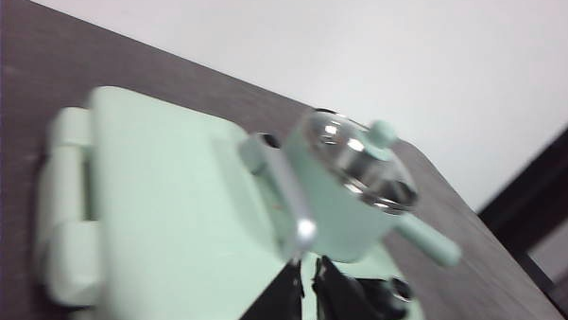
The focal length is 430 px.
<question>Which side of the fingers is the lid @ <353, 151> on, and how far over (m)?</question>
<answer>right by 0.046 m</answer>
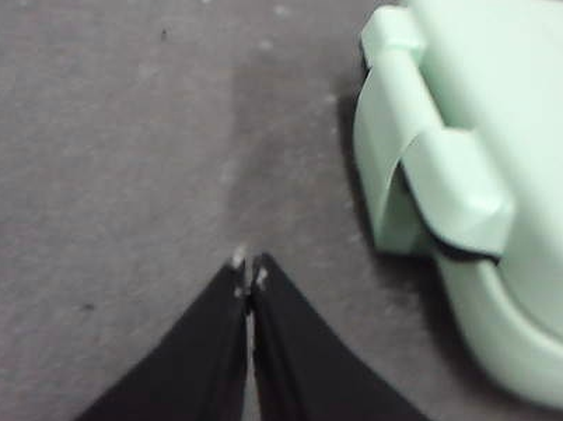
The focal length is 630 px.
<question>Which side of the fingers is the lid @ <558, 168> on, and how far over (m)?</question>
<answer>right by 0.111 m</answer>
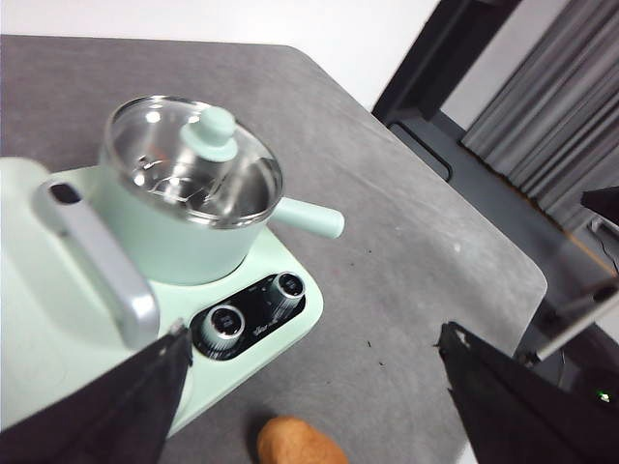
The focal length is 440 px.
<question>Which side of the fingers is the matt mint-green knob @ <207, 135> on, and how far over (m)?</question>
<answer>left by 0.092 m</answer>
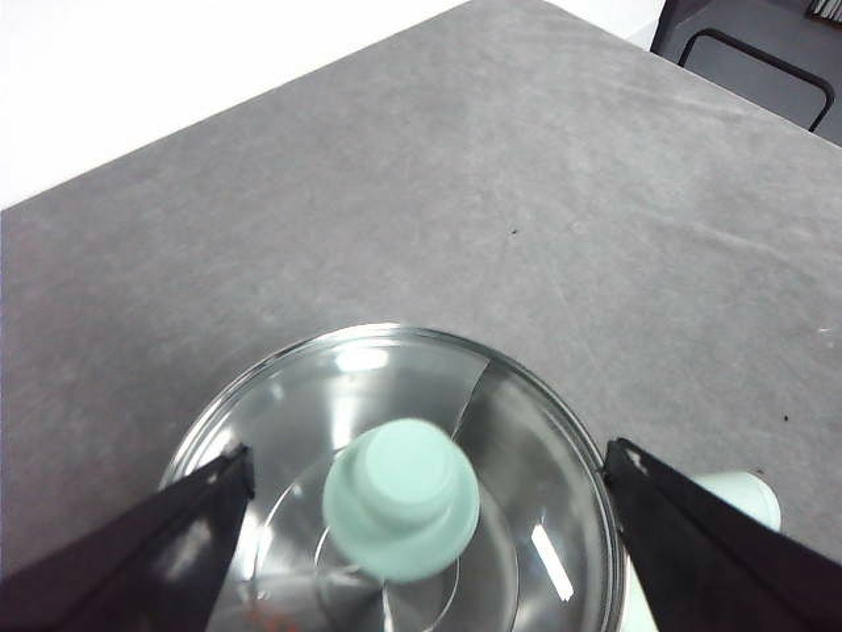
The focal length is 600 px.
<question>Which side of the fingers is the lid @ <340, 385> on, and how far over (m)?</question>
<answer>left by 0.038 m</answer>
